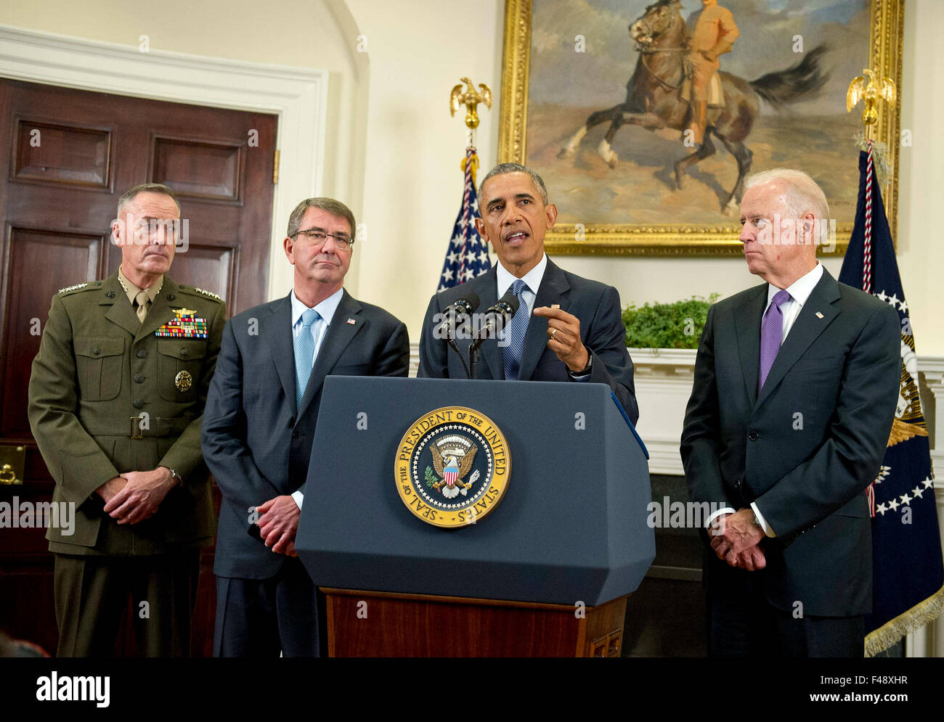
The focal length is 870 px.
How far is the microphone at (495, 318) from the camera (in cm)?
184.5
